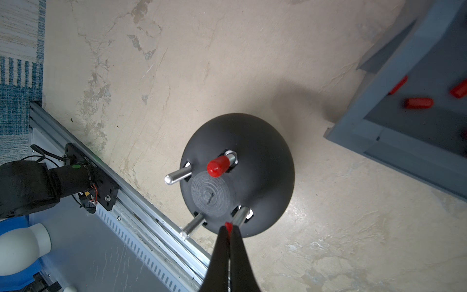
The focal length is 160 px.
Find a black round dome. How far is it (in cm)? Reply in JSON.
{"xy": [256, 185], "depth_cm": 12.5}
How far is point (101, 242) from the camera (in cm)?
42.4
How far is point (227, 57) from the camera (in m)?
0.23
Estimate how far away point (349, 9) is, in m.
0.17
